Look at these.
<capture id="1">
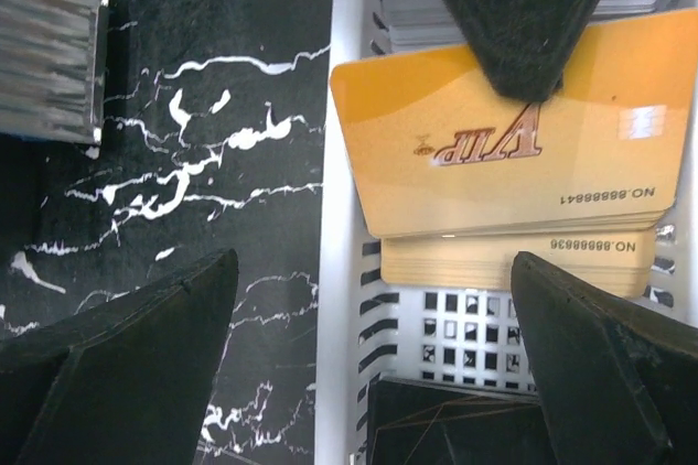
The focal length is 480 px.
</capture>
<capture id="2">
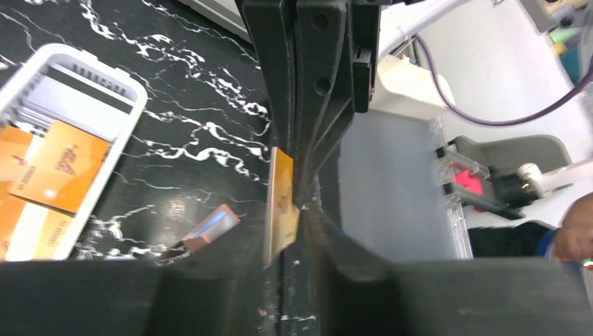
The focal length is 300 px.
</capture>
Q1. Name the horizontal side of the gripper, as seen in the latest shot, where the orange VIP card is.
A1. left

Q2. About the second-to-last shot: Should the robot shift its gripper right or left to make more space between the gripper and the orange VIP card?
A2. left

